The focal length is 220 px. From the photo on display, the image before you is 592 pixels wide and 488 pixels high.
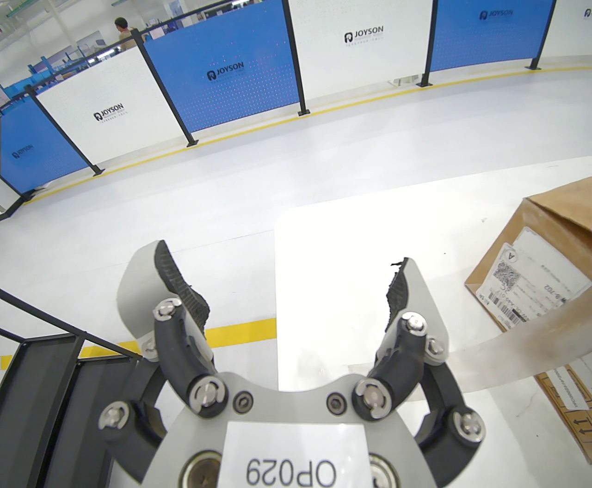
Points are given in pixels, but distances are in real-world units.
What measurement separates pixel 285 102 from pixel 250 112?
16.53 inches

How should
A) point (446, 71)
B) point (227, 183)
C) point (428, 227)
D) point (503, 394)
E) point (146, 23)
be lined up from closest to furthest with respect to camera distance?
1. point (503, 394)
2. point (428, 227)
3. point (227, 183)
4. point (446, 71)
5. point (146, 23)

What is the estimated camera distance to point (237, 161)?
213.8cm

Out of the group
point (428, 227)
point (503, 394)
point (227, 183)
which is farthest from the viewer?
point (227, 183)

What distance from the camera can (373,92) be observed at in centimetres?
251.2

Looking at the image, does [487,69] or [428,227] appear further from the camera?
[487,69]

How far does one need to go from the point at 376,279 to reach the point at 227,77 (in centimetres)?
277.2

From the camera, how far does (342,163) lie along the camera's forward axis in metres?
1.753

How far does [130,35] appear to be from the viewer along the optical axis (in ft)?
6.489

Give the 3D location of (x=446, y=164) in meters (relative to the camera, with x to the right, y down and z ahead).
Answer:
(1.119, -0.587, 1.500)

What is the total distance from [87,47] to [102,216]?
414.6 cm

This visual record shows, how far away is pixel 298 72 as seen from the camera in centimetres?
229.6

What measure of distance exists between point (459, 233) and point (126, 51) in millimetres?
3162

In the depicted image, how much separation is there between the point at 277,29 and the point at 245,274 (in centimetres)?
238.9

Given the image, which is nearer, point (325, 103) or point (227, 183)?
point (227, 183)

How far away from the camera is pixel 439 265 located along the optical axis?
391 mm

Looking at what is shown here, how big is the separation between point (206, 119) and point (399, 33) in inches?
88.11

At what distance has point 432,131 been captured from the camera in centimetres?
180.5

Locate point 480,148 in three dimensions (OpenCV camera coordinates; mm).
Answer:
(1435, -739, 1546)

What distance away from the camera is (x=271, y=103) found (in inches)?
98.38

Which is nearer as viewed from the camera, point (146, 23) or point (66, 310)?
point (66, 310)

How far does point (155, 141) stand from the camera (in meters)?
2.661

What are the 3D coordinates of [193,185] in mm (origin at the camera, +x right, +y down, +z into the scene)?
(-852, -579, 2016)
